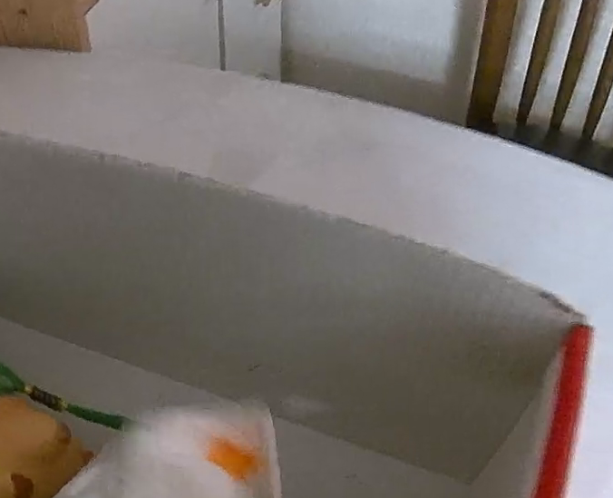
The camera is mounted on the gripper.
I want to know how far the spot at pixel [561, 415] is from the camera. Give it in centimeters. about 15.5 cm
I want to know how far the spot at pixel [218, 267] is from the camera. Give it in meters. about 0.213 m
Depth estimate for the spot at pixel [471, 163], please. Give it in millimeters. about 377 mm
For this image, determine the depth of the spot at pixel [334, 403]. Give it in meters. about 0.240 m
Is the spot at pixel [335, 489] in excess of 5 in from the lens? yes
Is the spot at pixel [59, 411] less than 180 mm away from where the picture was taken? no
